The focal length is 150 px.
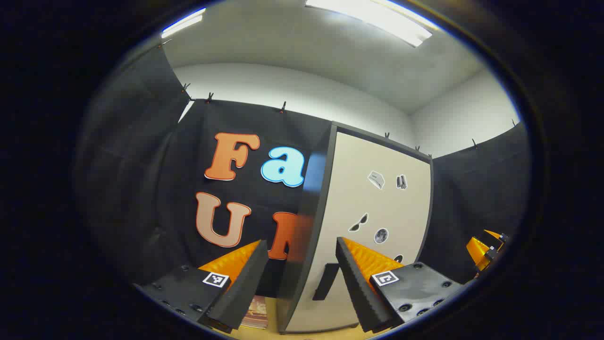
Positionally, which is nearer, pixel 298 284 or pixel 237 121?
pixel 298 284

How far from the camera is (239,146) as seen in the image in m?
0.789

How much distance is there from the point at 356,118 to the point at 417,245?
1.543m

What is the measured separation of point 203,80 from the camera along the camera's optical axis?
1.317 metres

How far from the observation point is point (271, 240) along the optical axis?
2.166 ft

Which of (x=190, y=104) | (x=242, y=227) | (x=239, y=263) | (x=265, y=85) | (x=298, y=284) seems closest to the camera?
(x=239, y=263)

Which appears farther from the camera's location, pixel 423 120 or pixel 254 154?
pixel 423 120

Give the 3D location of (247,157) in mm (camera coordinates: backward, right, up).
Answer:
(-771, -291, 89)

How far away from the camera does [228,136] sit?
78.5 cm

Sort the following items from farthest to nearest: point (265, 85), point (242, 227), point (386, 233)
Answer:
point (265, 85) > point (242, 227) > point (386, 233)

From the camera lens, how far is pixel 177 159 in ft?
2.130

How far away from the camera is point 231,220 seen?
65.2cm

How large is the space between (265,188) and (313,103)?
3.988ft

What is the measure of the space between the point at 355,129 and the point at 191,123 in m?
0.951

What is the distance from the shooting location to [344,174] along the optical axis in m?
0.329

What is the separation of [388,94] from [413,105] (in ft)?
1.443

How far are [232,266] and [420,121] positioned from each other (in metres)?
2.383

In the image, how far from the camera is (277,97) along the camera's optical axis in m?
1.406

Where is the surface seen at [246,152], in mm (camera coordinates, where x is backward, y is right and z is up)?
(-775, -299, 119)

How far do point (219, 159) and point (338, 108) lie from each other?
135.4 cm

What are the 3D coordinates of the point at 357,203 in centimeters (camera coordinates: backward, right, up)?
(-31.6, 12.8, -8.2)

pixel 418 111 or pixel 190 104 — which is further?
pixel 418 111

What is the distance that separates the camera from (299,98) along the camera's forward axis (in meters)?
1.454
